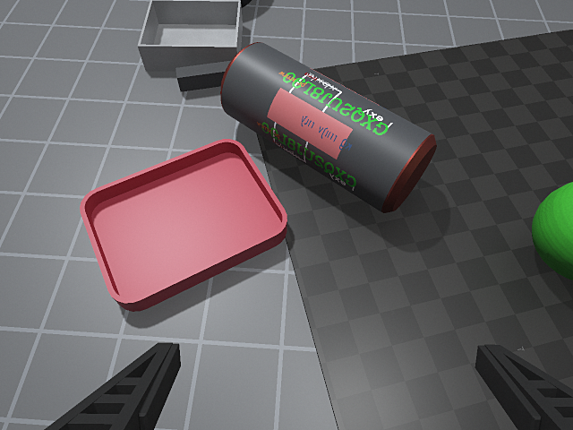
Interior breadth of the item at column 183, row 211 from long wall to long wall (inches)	3
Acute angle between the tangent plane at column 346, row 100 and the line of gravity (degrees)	84
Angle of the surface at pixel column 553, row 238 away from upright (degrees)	11
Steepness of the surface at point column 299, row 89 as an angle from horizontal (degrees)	15
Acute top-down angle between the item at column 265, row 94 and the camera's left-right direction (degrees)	39
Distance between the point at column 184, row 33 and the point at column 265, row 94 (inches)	6
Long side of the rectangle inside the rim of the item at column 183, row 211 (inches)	4
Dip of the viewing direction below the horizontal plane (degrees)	59
